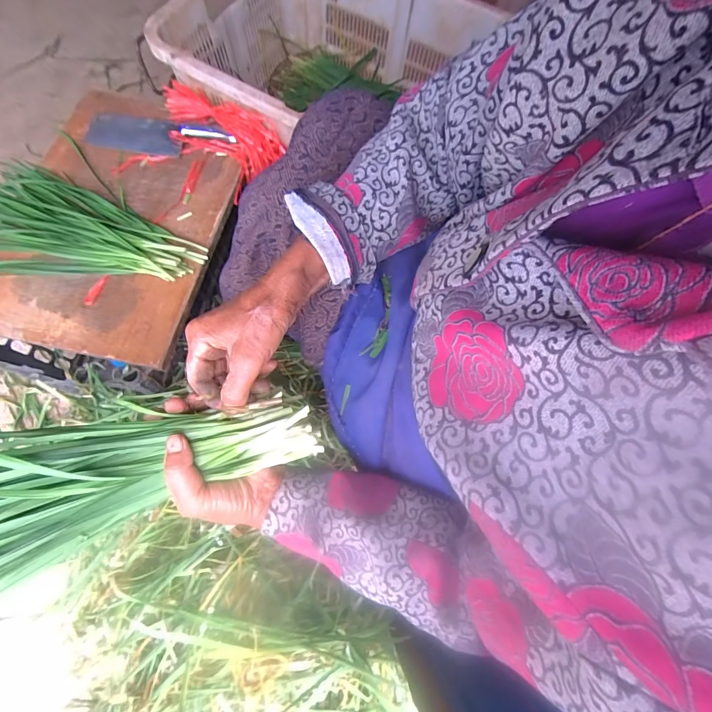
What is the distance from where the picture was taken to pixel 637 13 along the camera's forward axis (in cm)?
14.9

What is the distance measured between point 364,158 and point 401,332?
0.541 ft

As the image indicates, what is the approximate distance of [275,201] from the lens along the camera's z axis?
1.318 feet

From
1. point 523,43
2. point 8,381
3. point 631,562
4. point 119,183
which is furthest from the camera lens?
point 8,381

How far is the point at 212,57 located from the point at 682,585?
45.38 inches

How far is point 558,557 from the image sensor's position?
0.164 metres

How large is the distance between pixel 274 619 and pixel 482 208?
0.546m

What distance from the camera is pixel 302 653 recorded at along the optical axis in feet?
1.507

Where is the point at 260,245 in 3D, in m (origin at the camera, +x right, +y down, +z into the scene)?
(-0.115, -0.133, 0.438)

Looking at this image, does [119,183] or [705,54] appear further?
[119,183]

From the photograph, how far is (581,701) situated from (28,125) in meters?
1.647

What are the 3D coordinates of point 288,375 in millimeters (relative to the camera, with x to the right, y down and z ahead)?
(-129, 37, 691)

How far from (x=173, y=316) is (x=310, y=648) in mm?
515

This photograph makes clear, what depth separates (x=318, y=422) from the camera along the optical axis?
59.9cm

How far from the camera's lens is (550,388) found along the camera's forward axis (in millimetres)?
182

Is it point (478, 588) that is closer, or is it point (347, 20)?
point (478, 588)

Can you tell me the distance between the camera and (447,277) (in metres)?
0.250

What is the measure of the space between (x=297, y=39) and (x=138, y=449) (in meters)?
1.154

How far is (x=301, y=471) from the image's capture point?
13.76 inches

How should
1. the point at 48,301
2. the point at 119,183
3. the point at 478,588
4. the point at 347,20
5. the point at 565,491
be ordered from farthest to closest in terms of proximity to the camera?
the point at 347,20 → the point at 119,183 → the point at 48,301 → the point at 478,588 → the point at 565,491

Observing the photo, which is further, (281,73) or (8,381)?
(281,73)

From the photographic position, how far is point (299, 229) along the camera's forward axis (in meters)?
0.322

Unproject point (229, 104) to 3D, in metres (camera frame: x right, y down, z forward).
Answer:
(-0.237, -0.473, 0.680)
